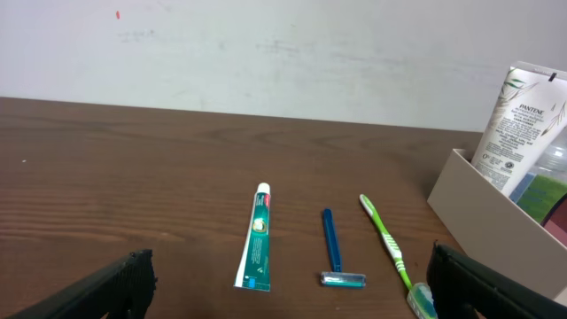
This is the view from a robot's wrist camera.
Which object has less sideways clearance from the picture's left border, the tube at (528, 120) or the green toothbrush at (420, 298)?
the green toothbrush
Scanning the photo from its left edge to its right, does the centre come before or after the tube at (528, 120)?
before
If the image were mistakenly rotated 180 degrees, which side of centre would the green toothbrush at (420, 298) land on, left or right?
left
